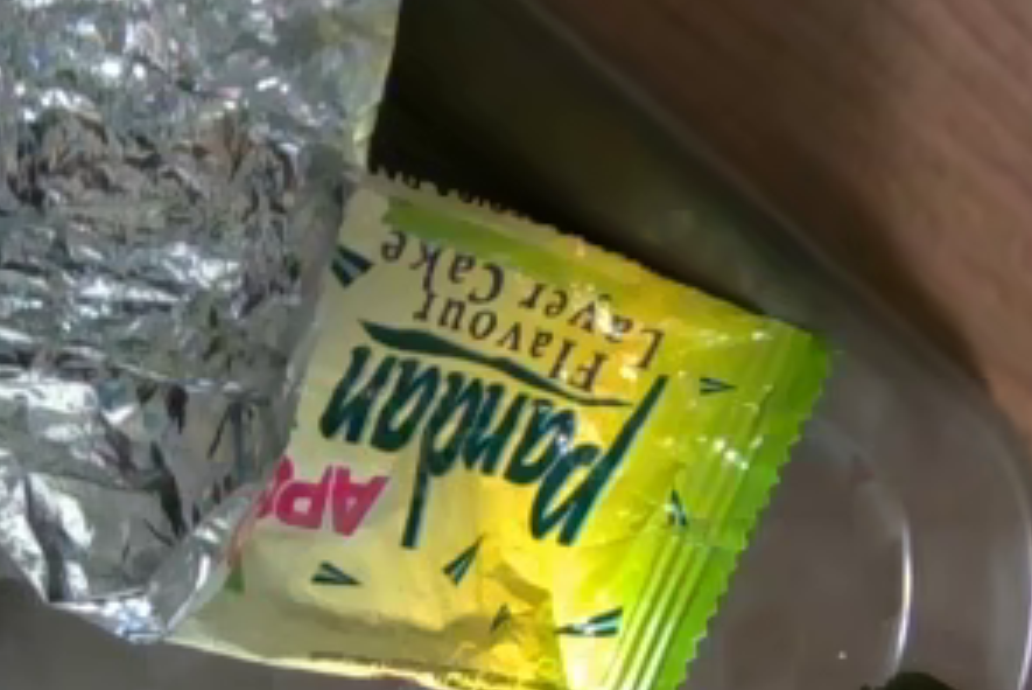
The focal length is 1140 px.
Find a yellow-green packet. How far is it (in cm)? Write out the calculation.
Position in the image: (550, 408)
Opposite edges: (430, 686), (602, 253)
Span in the image = sqrt((602 - 430)**2 + (686 - 253)**2) = 466 px
Actual span ~ 5.0 cm
Distance = focal length * actual span / span in the image = 1140 * 5.0 / 466 = 12.2 cm
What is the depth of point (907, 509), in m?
0.17
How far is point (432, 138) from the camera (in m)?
0.12
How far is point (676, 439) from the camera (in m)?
0.13
